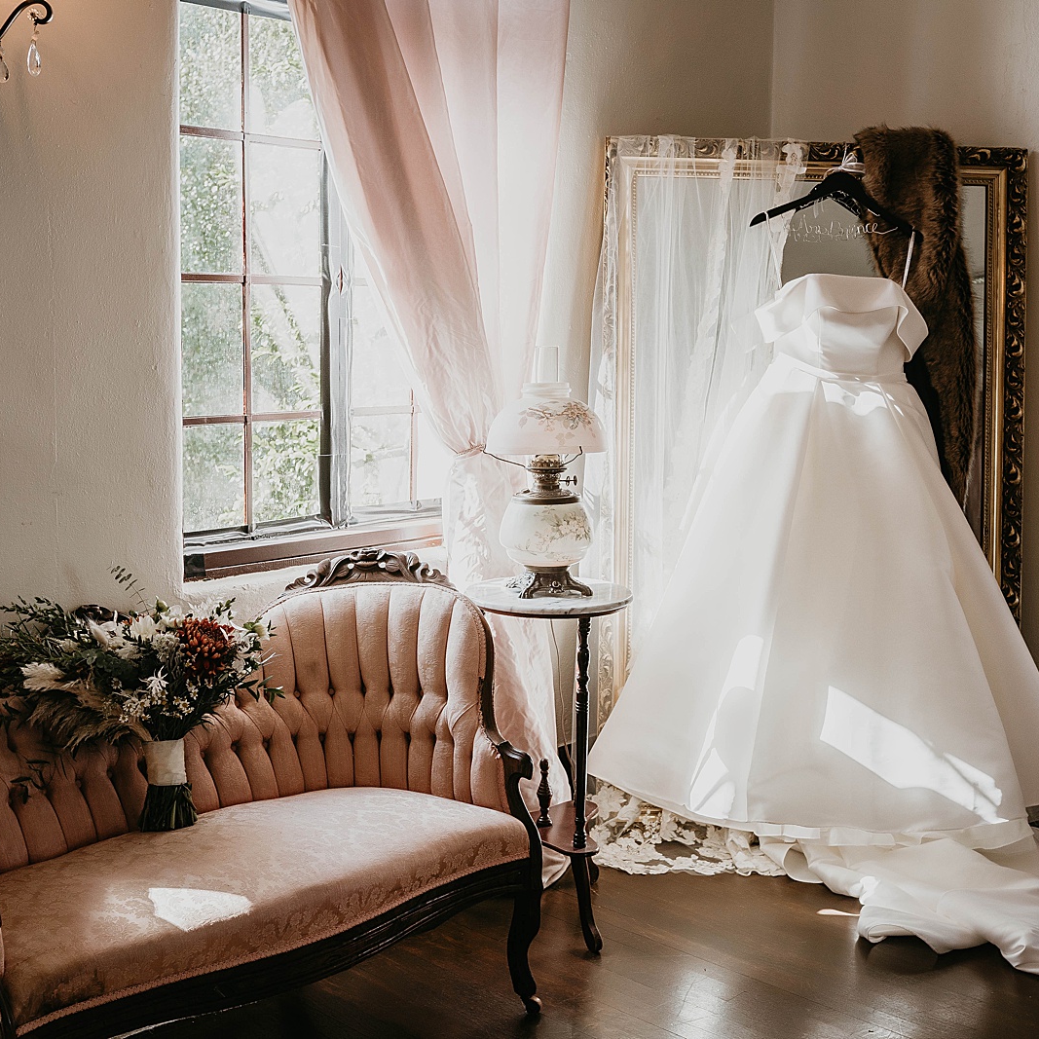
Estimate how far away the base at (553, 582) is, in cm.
335.0
